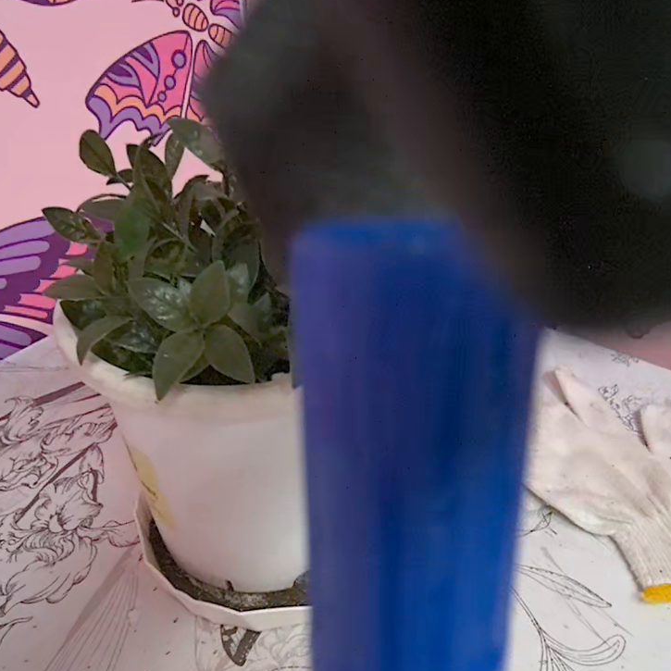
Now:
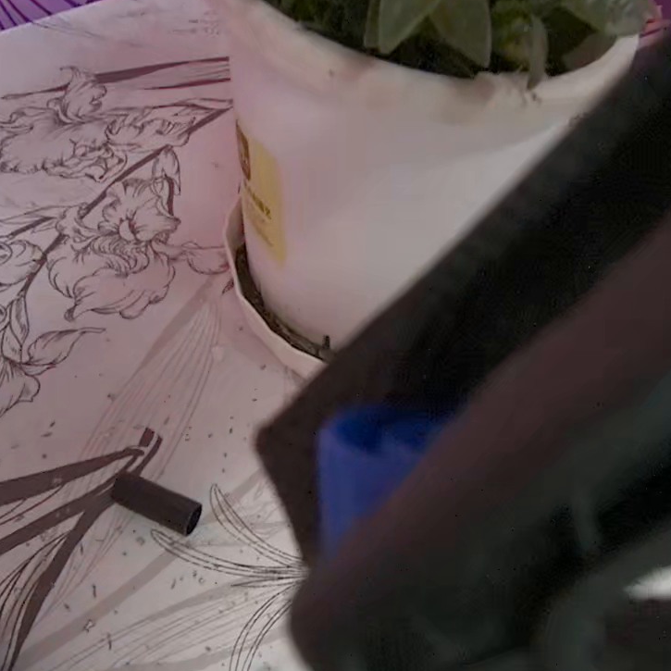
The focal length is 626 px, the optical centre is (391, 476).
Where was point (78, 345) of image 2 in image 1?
[7, 637]
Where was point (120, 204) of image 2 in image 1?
[51, 502]
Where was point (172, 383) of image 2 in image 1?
[91, 655]
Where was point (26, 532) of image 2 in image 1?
out of view
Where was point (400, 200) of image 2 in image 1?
[247, 468]
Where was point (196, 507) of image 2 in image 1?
out of view
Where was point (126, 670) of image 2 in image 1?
out of view
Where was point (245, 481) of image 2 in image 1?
out of view
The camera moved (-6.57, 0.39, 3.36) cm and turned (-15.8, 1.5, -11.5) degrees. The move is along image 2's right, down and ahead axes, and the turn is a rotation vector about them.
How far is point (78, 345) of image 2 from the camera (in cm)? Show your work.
Match in image 1: (7, 637)
Lens distortion: small, but non-square pixels can throw off triangulation
Depth by eye ≈ 29.2 cm
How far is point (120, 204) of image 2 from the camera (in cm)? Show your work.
Match in image 1: (51, 502)
Lens distortion: small, but non-square pixels can throw off triangulation
Depth by eye ≈ 33.9 cm
